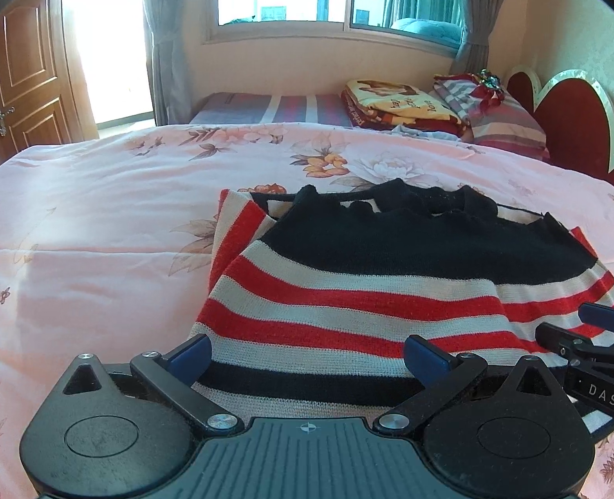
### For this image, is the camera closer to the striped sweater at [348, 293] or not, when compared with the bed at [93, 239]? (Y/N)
Y

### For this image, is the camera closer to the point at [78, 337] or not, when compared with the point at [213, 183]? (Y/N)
Y

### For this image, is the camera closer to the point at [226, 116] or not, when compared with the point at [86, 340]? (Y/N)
N

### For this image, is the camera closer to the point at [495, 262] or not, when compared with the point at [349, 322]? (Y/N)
N

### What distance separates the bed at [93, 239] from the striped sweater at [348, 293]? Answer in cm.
26.1 cm

